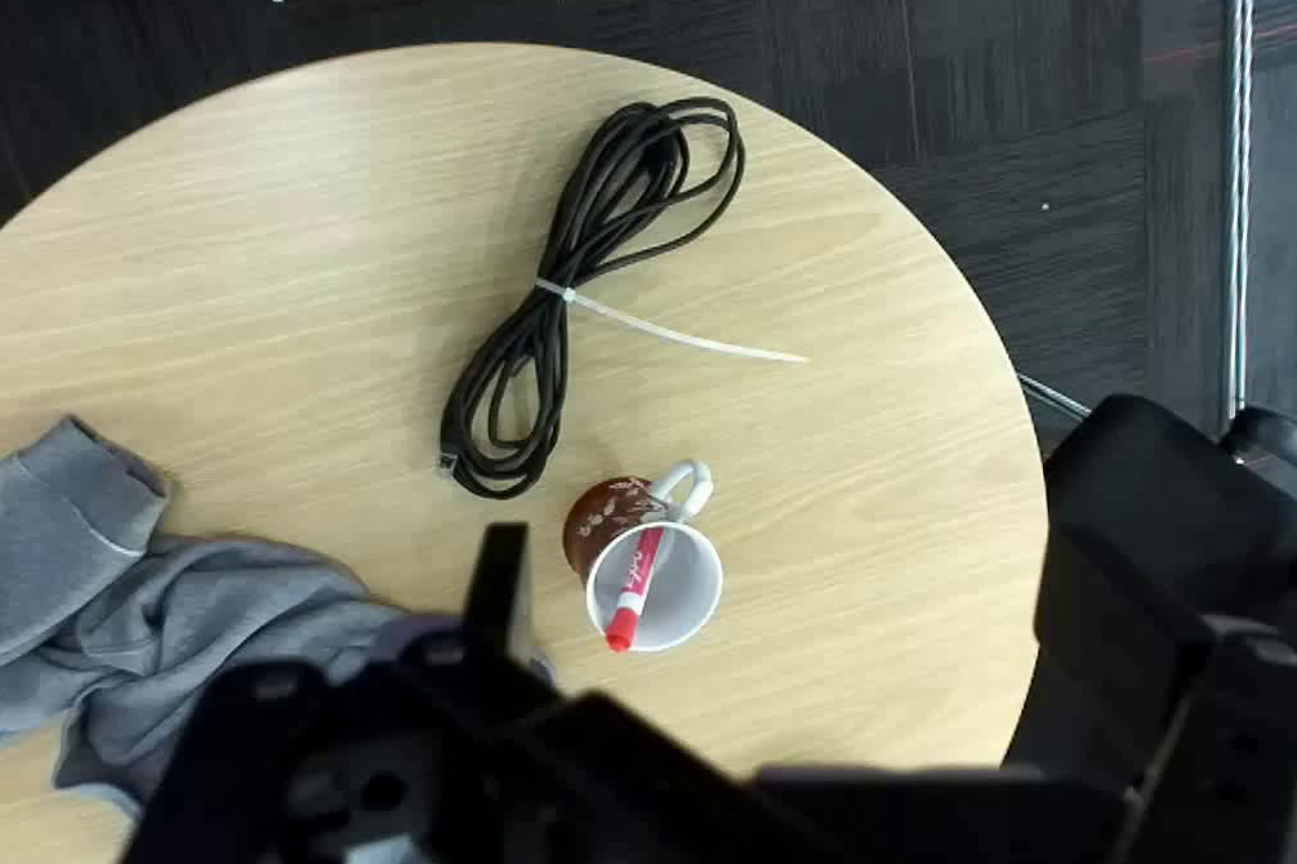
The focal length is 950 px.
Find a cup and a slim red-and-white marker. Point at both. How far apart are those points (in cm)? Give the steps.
Cup: at (628, 506), depth ≈ 64.1 cm
Slim red-and-white marker: at (628, 609), depth ≈ 60.9 cm
Difference in the image plane ≈ 6.5 cm
Depth difference = 64.1 - 60.9 = 3.2 cm
Straight-line distance = √(difference in the image plane² + depth difference²) = √(6.5² + 3.2²) = 7.2 cm
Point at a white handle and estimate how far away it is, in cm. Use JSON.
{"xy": [691, 467], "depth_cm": 62.6}
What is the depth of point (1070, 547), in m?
0.15
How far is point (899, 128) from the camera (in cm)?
143.9
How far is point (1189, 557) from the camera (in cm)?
114.7
